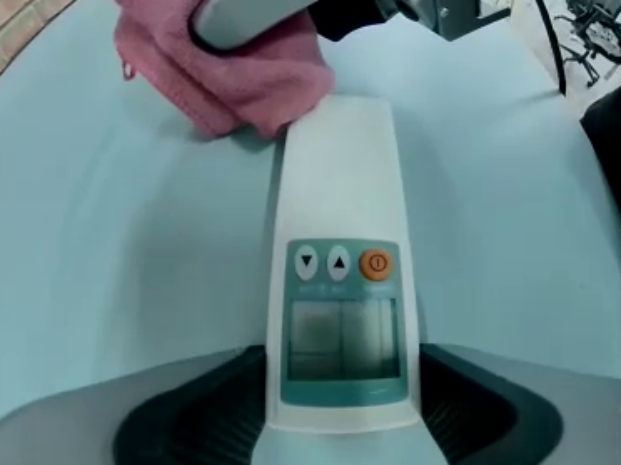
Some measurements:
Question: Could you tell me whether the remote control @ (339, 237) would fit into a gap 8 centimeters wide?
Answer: Yep

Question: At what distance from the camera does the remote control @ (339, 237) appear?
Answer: 10.6 centimeters

